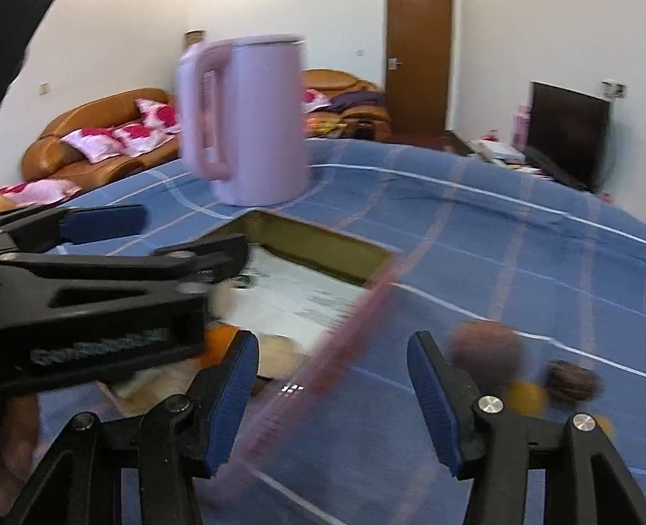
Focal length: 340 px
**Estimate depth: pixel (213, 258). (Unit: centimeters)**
12 cm.

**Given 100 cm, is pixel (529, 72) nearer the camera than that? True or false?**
False

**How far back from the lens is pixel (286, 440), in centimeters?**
Its depth is about 16 cm.

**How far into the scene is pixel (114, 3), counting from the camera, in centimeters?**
It's roughly 207 cm from the lens.

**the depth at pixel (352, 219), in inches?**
The depth is 15 in.

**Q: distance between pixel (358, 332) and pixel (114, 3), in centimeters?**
Around 380 cm, point to point.

